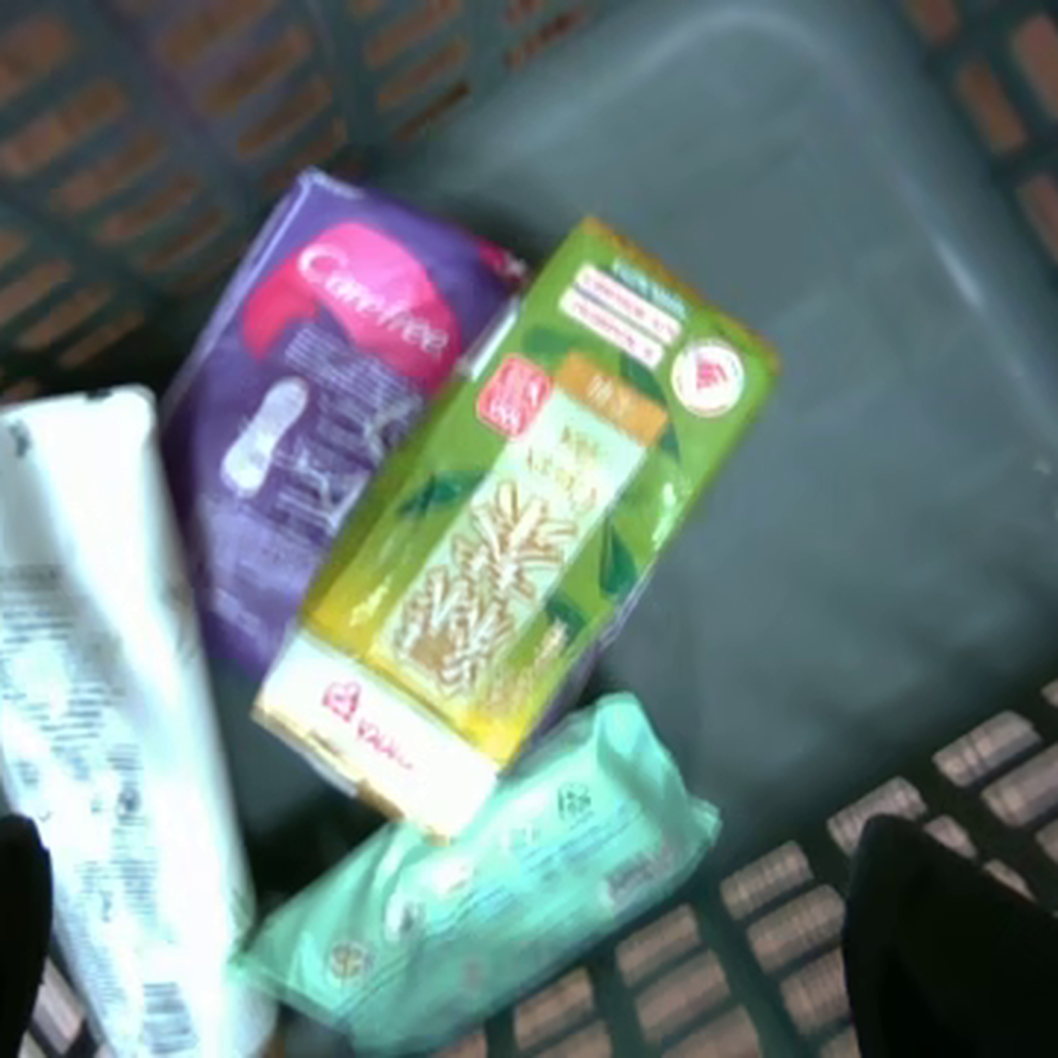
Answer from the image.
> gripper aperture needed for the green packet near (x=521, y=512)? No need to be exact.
approx. 6 centimetres
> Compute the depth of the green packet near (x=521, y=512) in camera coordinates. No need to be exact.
approx. 21 centimetres
